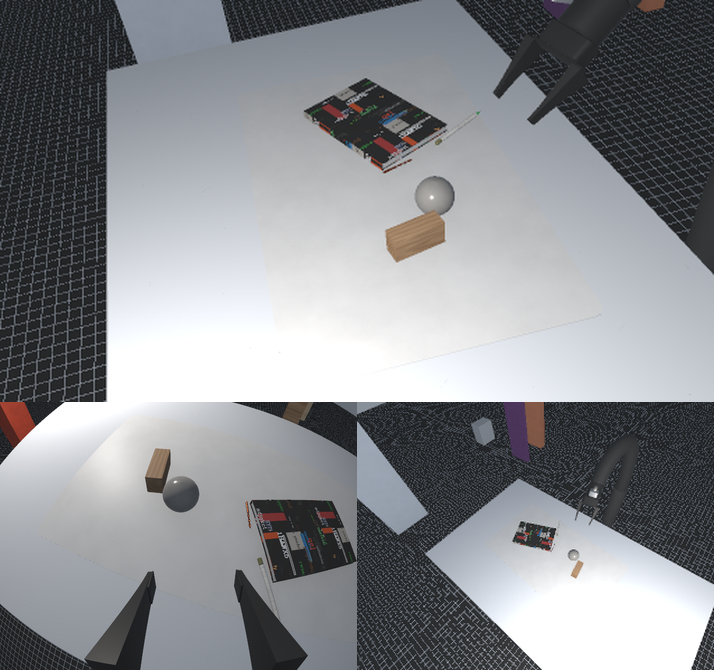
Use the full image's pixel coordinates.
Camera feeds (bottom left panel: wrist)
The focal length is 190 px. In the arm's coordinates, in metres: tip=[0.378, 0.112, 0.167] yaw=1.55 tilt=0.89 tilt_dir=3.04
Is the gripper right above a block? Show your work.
Block: pixel (158, 470)
Spot straight below the gripper: (187, 596)
Error right in the picture: about -0.050 m
Error up in the picture: about 0.191 m
Picture right, in the arm's axes = (cos(yaw), sin(yaw)) = (cos(1.55), sin(1.55)) = (0.021, 1.000)
Picture up, in the arm's axes = (-sin(yaw), cos(yaw)) = (-1.000, 0.021)
Move = error right * picture right + error up * picture up = -0.050 * (0.021, 1.000) + 0.191 * (-1.000, 0.021) = (-0.192, -0.046) m
Target = tip + move = (0.378, 0.112) + (-0.192, -0.046) = (0.186, 0.066) m
Length of the move = sqrt((-0.192)^2 + (-0.046)^2) = 0.197 m
Lined up (within 0.02 m)? 0.197 >= 0.02, so no
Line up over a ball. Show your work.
Ball: pixel (180, 494)
Spot straight below the gripper: (187, 596)
Error right in the picture: about -0.012 m
Error up in the picture: about 0.132 m
Picture right, in the arm's axes = (cos(yaw), sin(yaw)) = (cos(1.55), sin(1.55)) = (0.021, 1.000)
Picture up, in the arm's axes = (-sin(yaw), cos(yaw)) = (-1.000, 0.021)
Move = error right * picture right + error up * picture up = -0.012 * (0.021, 1.000) + 0.132 * (-1.000, 0.021) = (-0.132, -0.009) m
Target = tip + move = (0.378, 0.112) + (-0.132, -0.009) = (0.246, 0.103) m
Length of the move = sqrt((-0.132)^2 + (-0.009)^2) = 0.132 m
Lined up before moving (within 0.02 m)? 0.132 >= 0.02, so no
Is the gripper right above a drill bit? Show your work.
Drill bit: pixel (248, 514)
Spot straight below the gripper: (187, 596)
Error right in the picture: about 0.102 m
Error up in the picture: about 0.134 m
Picture right, in the arm's axes = (cos(yaw), sin(yaw)) = (cos(1.55), sin(1.55)) = (0.021, 1.000)
Picture up, in the arm's axes = (-sin(yaw), cos(yaw)) = (-1.000, 0.021)
Move = error right * picture right + error up * picture up = 0.102 * (0.021, 1.000) + 0.134 * (-1.000, 0.021) = (-0.132, 0.105) m
Target = tip + move = (0.378, 0.112) + (-0.132, 0.105) = (0.246, 0.217) m
Length of the move = sqrt((-0.132)^2 + 0.105^2) = 0.169 m
Lined up (within 0.02 m)? 0.169 >= 0.02, so no
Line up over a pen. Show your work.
Pen: pixel (268, 587)
Spot straight below the gripper: (187, 596)
Error right in the picture: about 0.118 m
Error up in the picture: about 0.007 m
Picture right, in the arm's axes = (cos(yaw), sin(yaw)) = (cos(1.55), sin(1.55)) = (0.021, 1.000)
Picture up, in the arm's axes = (-sin(yaw), cos(yaw)) = (-1.000, 0.021)
Move = error right * picture right + error up * picture up = 0.118 * (0.021, 1.000) + 0.007 * (-1.000, 0.021) = (-0.005, 0.118) m
Target = tip + move = (0.378, 0.112) + (-0.005, 0.118) = (0.373, 0.230) m
Length of the move = sqrt((-0.005)^2 + 0.118^2) = 0.118 m
Lined up before moving (within 0.02 m)? 0.118 >= 0.02, so no
